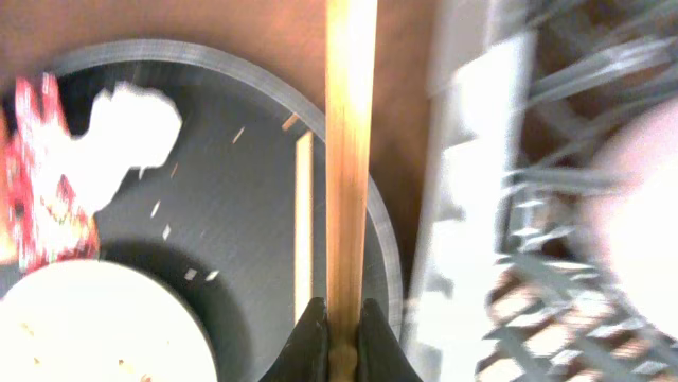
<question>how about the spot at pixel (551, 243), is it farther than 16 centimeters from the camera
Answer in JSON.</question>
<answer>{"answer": true}</answer>
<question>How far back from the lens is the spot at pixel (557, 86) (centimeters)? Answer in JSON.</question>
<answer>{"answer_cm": 20.8}</answer>
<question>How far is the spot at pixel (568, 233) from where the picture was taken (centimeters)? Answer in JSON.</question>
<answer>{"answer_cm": 22.2}</answer>
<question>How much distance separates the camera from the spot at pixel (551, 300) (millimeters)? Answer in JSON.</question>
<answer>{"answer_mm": 229}</answer>
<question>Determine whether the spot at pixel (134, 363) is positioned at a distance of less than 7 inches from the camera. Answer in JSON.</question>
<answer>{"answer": false}</answer>
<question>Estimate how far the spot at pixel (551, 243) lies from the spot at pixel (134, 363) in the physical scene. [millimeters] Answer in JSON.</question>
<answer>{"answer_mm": 311}</answer>
